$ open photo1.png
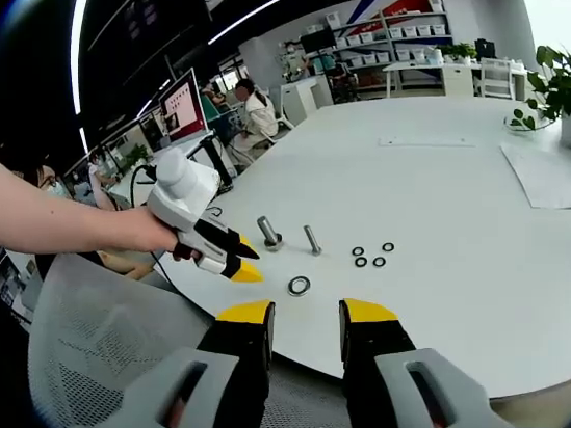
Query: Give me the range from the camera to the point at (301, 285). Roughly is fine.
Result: about 324 millimeters
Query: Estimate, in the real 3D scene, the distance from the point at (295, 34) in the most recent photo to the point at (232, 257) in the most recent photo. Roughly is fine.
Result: about 6947 millimeters
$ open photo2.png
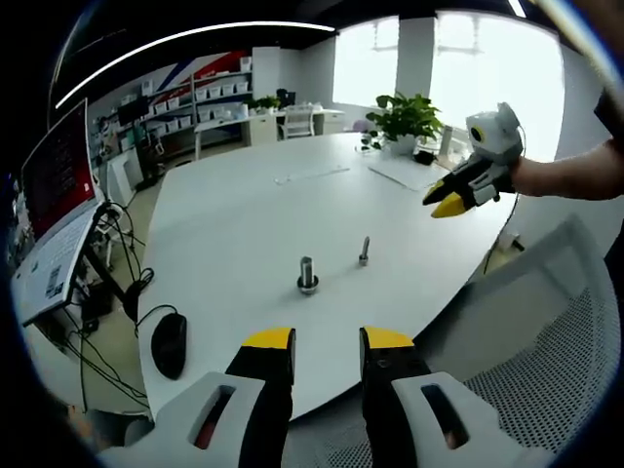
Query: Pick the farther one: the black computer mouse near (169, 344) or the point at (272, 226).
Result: the point at (272, 226)
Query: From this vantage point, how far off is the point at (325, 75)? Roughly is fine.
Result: about 3342 millimeters
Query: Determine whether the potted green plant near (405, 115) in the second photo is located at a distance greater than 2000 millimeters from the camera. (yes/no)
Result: no
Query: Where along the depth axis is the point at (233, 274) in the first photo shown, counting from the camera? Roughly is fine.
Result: about 286 millimeters
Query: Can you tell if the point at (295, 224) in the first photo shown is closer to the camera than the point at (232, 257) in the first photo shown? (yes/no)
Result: no
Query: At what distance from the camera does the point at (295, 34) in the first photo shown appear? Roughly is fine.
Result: about 4777 millimeters
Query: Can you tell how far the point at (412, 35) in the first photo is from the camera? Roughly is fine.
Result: about 3467 millimeters
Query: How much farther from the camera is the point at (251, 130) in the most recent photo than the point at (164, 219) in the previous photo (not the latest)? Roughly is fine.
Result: 2445 millimeters
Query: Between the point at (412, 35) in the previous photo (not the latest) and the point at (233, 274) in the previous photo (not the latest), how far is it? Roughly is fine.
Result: about 6571 millimeters
